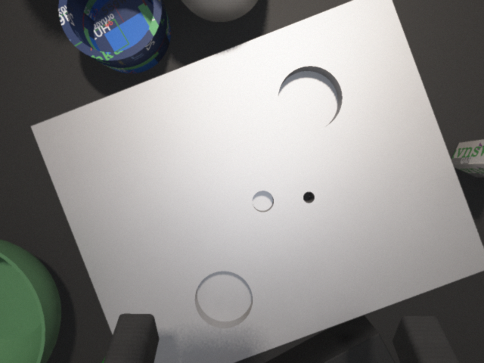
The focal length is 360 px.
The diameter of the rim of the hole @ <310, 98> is 3.3 centimeters.
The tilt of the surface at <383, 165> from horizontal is 0°.
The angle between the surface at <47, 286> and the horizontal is 81°.
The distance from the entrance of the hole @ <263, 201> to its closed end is 0.7 centimeters.
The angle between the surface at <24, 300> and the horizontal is 0°.
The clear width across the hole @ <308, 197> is 0.6 centimeters.
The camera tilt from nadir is 2°.
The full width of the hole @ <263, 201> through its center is 1.1 centimeters.
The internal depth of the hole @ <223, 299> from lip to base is 0.8 centimeters.
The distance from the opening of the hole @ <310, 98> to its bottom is 0.9 centimeters.
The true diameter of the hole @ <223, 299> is 3.0 centimeters.
